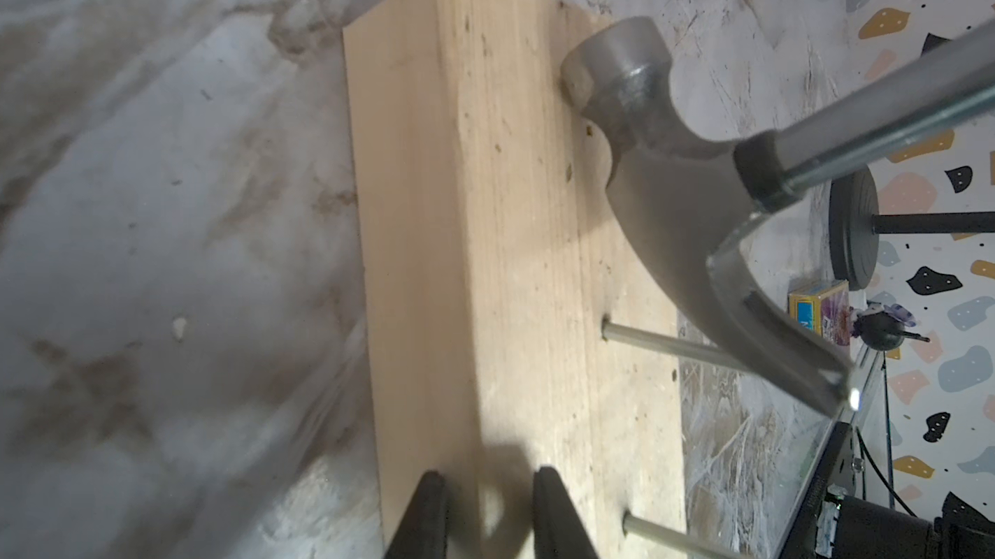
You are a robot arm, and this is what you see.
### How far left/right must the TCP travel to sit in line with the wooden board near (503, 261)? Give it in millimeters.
For the fingers to line up with the wooden board, the hand should shift 3 millimetres right.

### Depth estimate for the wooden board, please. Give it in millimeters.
In this image, the depth of the wooden board is roughly 92 millimetres.

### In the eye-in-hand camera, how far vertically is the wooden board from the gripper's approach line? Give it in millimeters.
According to the wrist camera, the wooden board sits relative to the claw's center line at 41 millimetres up.

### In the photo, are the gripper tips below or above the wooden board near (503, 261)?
In the photo, the gripper tips are below the wooden board near (503, 261).

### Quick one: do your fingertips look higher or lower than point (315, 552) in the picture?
The fingertips are higher in the picture.

